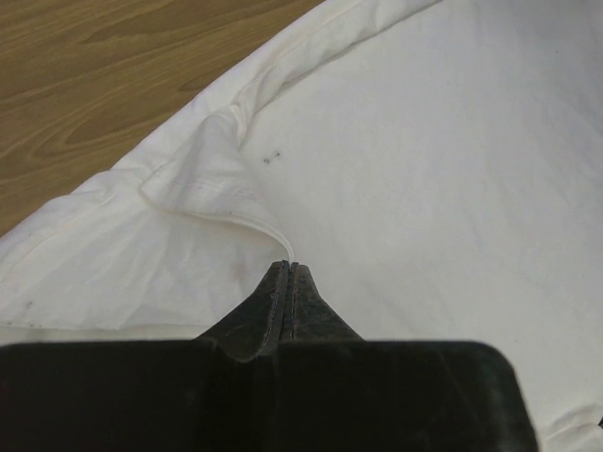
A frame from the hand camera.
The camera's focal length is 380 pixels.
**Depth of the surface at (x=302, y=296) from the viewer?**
4.1 inches.

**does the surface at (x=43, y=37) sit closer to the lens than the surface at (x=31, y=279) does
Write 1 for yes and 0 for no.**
0

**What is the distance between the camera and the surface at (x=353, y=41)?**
13.4 inches.

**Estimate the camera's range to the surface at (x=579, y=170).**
13.7 inches.

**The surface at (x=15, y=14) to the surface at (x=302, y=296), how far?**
14.3 inches.

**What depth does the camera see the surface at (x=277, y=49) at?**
12.3 inches.

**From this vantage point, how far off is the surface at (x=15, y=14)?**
12.2 inches.

